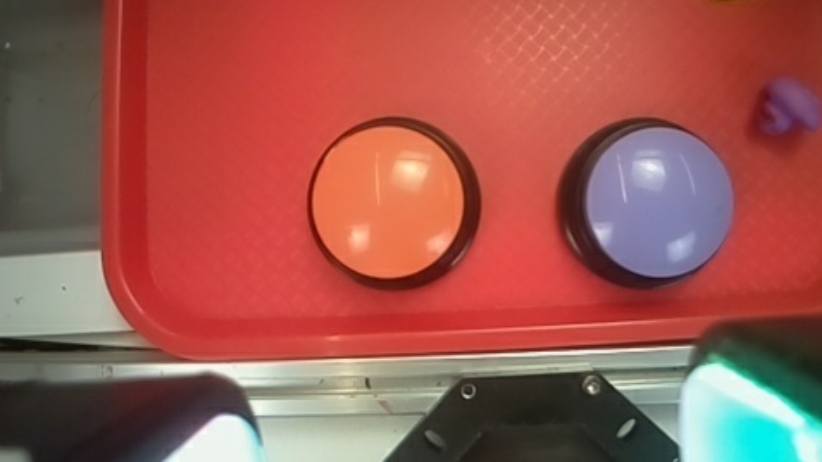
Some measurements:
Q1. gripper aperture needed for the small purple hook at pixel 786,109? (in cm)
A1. approximately 3.0 centimeters

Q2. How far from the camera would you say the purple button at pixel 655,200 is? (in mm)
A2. approximately 274 millimeters

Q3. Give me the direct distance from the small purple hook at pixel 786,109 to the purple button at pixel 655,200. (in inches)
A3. approximately 3.6 inches

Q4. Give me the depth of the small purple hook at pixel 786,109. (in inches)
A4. approximately 11.5 inches

